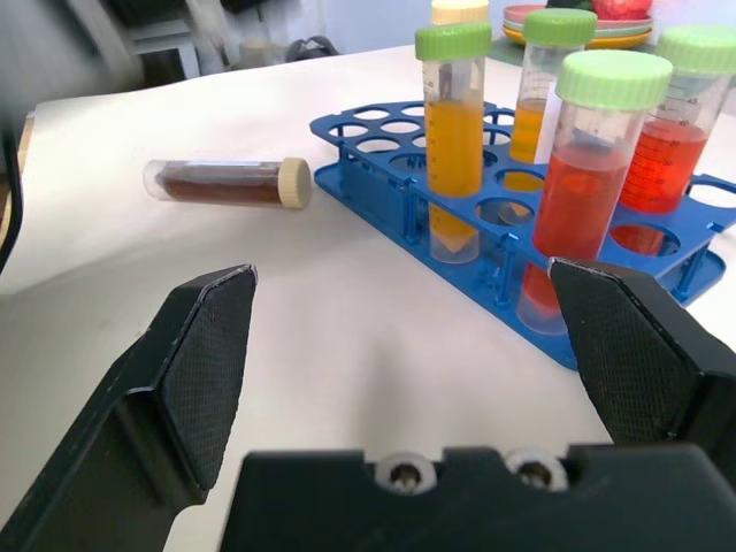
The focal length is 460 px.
Query: Is the spot at pixel column 496, row 313 further away from the camera than the spot at pixel column 501, row 384?
Result: yep
Query: What depth would a depth sensor at the camera report for the spot at pixel column 674, row 378?
Result: I'd estimate 63 millimeters.
Query: What's the depth of the spot at pixel column 288, row 516 in this frame?
Result: Around 43 millimeters.
Query: What distance is there between the spot at pixel column 461, row 365 and the spot at pixel column 501, row 384?
Result: About 19 millimeters.
Query: From the camera's viewpoint, is the spot at pixel column 112, row 230 closer in than the spot at pixel column 605, row 421?
Result: nope
